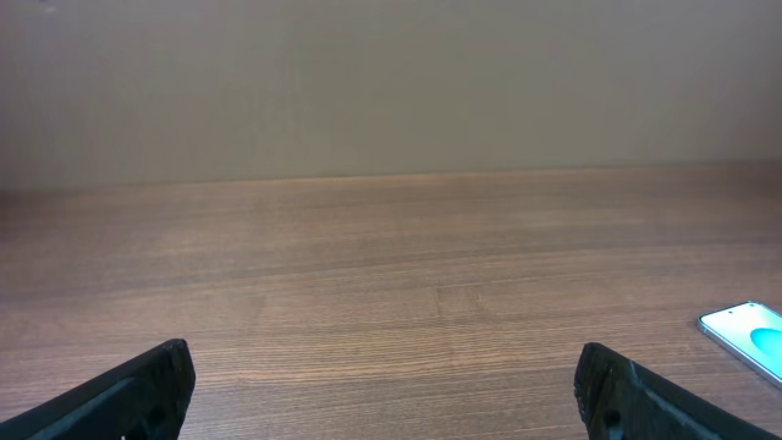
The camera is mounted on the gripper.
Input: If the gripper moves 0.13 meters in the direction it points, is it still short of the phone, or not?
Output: yes
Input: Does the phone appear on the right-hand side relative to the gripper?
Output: yes
